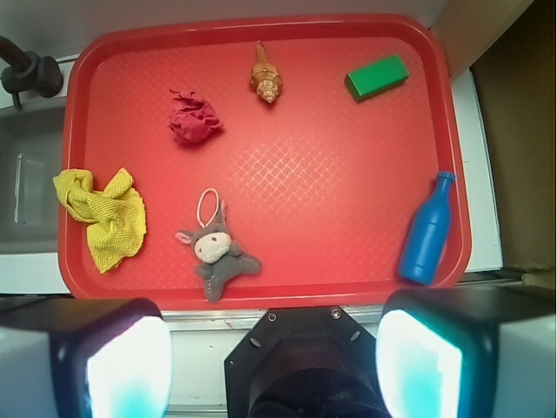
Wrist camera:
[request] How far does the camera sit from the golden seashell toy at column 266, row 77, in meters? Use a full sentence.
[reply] The distance from the camera to the golden seashell toy at column 266, row 77 is 0.290 meters.
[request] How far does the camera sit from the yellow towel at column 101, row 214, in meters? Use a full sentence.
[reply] The distance from the camera to the yellow towel at column 101, row 214 is 0.272 meters.
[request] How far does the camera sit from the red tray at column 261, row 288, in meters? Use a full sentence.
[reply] The distance from the camera to the red tray at column 261, row 288 is 0.279 meters.
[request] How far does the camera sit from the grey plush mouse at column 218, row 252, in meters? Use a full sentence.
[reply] The distance from the camera to the grey plush mouse at column 218, row 252 is 0.249 meters.
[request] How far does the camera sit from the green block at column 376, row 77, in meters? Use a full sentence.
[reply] The distance from the camera to the green block at column 376, row 77 is 0.293 meters.
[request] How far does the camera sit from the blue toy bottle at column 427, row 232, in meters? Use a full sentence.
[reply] The distance from the camera to the blue toy bottle at column 427, row 232 is 0.258 meters.
